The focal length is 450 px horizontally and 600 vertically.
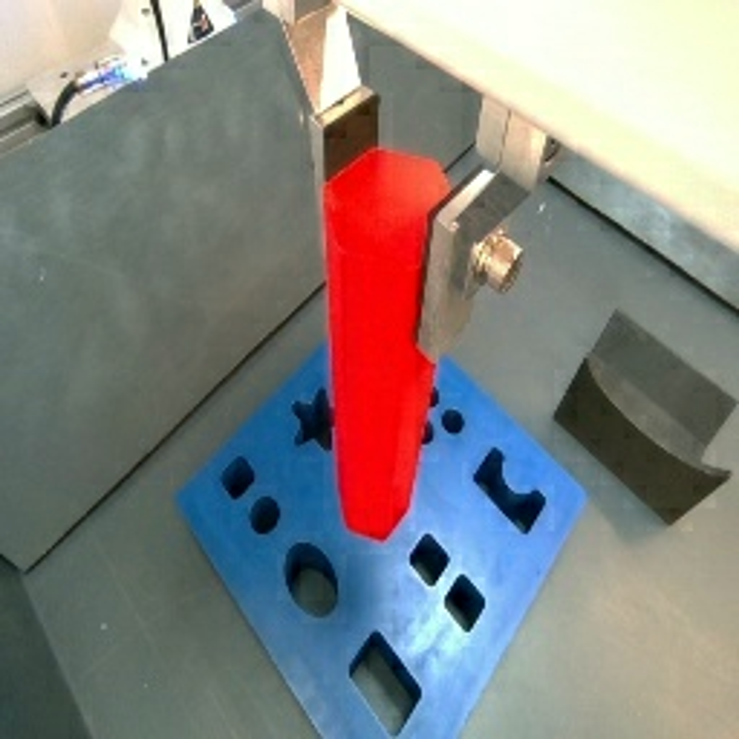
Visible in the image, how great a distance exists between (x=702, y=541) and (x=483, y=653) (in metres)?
0.235

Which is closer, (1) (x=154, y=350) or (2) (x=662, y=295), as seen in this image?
(1) (x=154, y=350)

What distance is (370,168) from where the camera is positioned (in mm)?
145

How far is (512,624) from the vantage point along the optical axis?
31.2 cm

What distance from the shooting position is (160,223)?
0.400 meters

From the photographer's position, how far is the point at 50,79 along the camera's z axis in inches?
23.61

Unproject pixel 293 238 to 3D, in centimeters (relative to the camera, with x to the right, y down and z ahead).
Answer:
(-7.2, -10.7, 47.9)

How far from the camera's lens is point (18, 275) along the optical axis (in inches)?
13.11

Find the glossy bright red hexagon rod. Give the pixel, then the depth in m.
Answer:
(376,347), 0.148 m

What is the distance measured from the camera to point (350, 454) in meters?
0.195

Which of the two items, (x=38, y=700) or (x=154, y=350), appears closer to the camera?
(x=38, y=700)

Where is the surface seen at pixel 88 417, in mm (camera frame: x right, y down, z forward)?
(-229, 28, 376)

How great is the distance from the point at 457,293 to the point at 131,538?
0.362 m

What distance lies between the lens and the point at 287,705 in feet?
1.089

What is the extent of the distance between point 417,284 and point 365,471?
0.290 ft

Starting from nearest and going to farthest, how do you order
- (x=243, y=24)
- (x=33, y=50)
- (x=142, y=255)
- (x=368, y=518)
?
(x=368, y=518), (x=142, y=255), (x=243, y=24), (x=33, y=50)

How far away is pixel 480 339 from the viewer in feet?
1.581

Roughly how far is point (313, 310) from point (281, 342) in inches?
1.80
